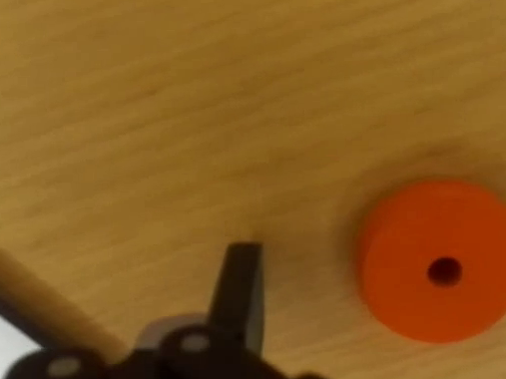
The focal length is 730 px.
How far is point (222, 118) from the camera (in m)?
0.154
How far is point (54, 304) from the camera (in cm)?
16.7
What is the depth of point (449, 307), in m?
0.161
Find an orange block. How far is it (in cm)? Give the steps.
Pixel: (443, 309)
Opposite edges: (440, 179), (440, 343)
Size in the image = 343 − 179 = 164 px
True size ≈ 3.8 cm
Distance from the camera = focal length × true size / size in the image = 730 × 3.8 / 164 = 16.9 cm
